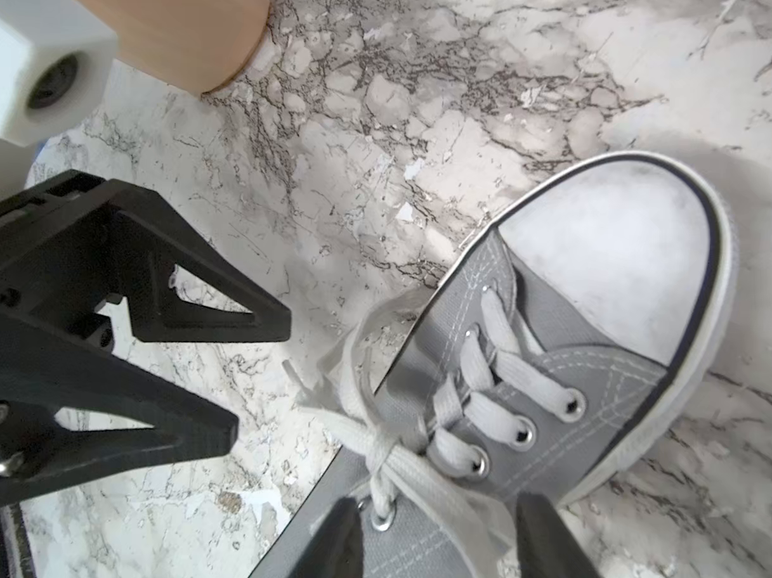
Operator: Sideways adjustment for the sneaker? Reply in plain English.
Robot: 4 centimeters right, roughly.
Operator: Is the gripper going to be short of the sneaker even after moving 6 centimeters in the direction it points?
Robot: no
